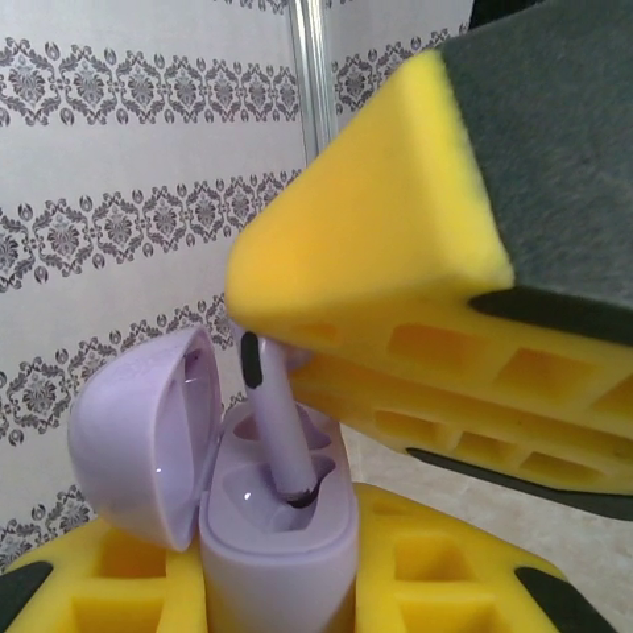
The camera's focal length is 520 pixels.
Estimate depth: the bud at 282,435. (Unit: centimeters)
7 centimetres
